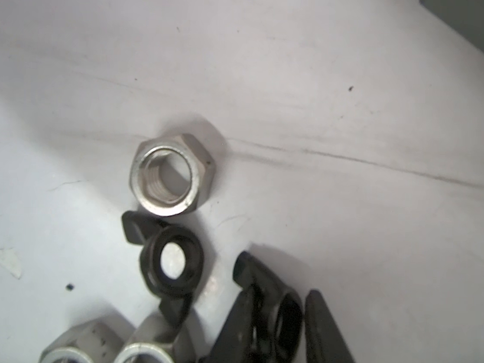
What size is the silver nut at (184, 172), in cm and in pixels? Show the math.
Actual span ~ 2.7 cm
Opposite edges: (130, 184), (214, 166)
Span in the image = sqrt((214 - 130)**2 + (184 - 166)**2) = 86 px
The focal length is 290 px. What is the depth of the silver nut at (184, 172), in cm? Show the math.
Depth = focal length * actual span / span in the image = 290 * 2.7 / 86 = 9.1 cm
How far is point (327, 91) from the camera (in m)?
0.098
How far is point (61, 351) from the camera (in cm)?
9.5
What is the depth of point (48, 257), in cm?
10.7
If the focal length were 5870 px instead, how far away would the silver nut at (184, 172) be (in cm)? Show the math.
Depth = focal length * actual span / span in the image = 5870 * 2.7 / 86 = 184.3 cm
